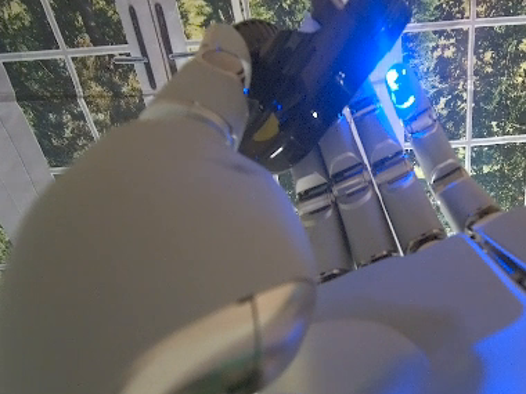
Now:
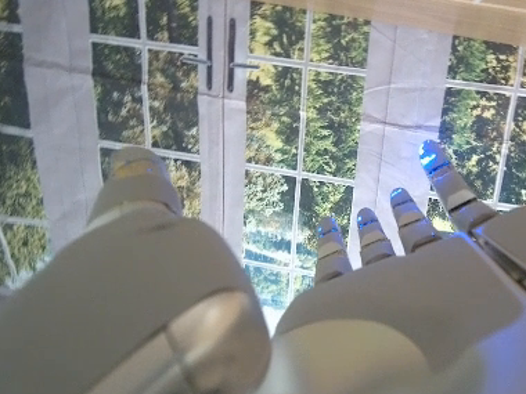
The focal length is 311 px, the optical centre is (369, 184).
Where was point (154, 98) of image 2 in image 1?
[96, 111]
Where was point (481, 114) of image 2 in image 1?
[441, 54]
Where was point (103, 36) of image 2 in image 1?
[14, 54]
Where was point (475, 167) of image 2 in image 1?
[444, 110]
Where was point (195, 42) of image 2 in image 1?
[123, 39]
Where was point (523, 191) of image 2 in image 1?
[494, 123]
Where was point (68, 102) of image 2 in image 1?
[1, 136]
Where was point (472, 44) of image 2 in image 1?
out of view
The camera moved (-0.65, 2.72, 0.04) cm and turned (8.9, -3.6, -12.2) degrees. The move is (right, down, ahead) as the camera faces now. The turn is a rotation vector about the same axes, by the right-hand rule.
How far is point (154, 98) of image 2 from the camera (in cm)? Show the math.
Same point in image 1: (96, 111)
Lens distortion: small, but non-square pixels can throw off triangulation
Depth ≈ 63.7 cm
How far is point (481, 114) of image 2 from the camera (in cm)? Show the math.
Same point in image 1: (441, 54)
Lens distortion: small, but non-square pixels can throw off triangulation
Depth ≈ 57.9 cm
